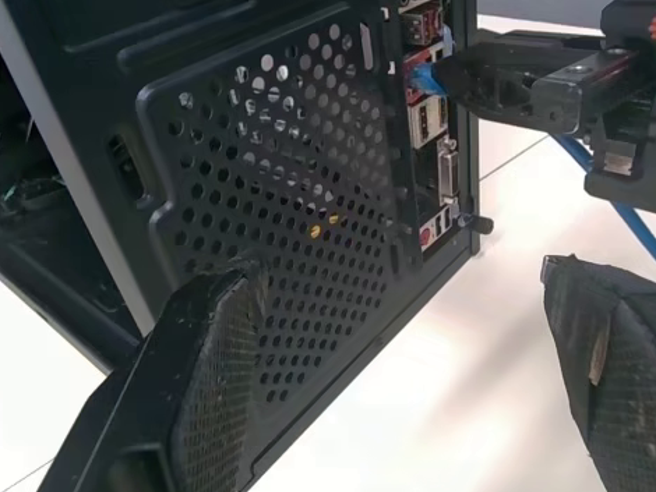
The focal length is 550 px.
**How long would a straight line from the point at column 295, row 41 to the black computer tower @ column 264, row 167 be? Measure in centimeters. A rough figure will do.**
Roughly 4 cm.

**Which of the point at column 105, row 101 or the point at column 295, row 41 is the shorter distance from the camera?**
The point at column 105, row 101.

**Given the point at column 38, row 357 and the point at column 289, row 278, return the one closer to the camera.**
The point at column 289, row 278.

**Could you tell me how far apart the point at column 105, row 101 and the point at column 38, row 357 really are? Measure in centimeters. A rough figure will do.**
Roughly 22 cm.

